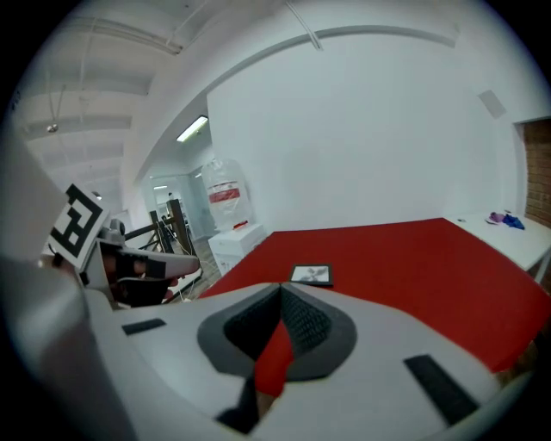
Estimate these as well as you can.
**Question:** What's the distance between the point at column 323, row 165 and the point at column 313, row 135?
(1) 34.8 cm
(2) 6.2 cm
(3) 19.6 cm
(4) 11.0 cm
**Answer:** (3)

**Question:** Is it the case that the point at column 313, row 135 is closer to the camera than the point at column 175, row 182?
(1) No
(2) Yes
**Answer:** (2)

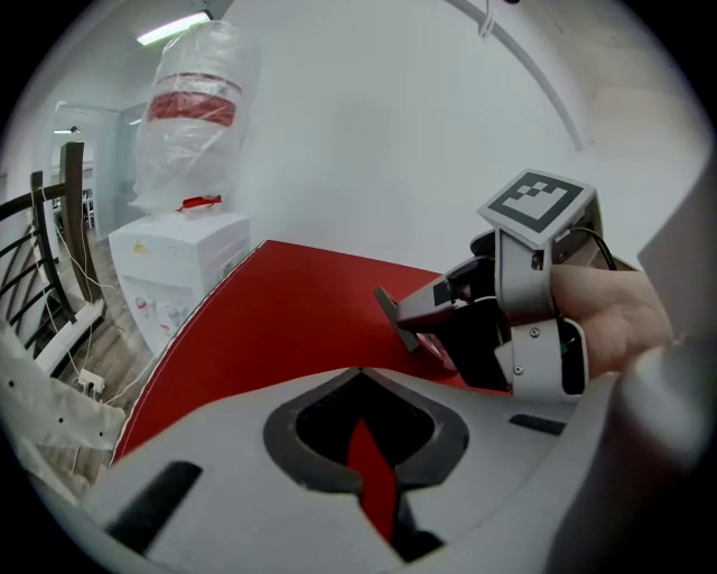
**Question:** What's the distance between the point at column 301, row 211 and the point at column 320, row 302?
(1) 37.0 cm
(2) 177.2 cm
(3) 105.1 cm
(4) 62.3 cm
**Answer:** (1)

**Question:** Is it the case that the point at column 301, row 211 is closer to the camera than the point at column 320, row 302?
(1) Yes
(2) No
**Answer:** (2)

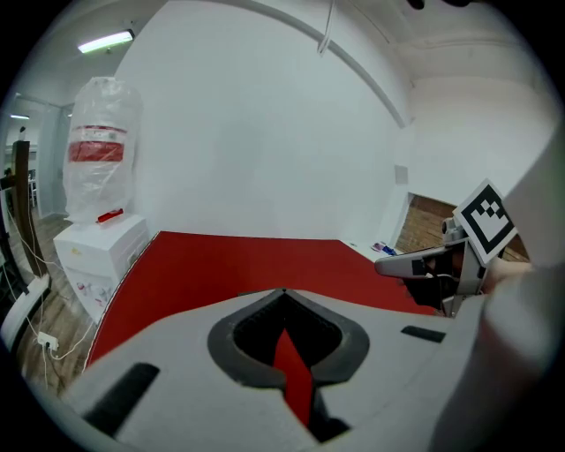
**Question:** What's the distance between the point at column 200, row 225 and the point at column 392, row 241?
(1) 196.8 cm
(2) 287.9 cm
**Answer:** (1)

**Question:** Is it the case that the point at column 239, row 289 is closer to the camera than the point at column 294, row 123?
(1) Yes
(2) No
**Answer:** (1)

